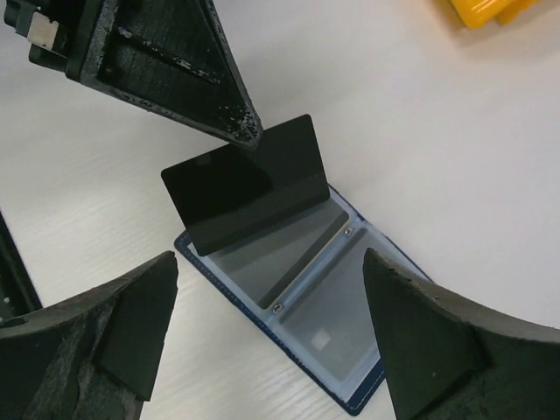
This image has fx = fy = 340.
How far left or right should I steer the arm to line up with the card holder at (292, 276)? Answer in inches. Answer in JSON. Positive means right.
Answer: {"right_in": 0.5}
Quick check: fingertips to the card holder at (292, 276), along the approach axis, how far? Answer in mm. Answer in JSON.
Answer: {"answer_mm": 31}
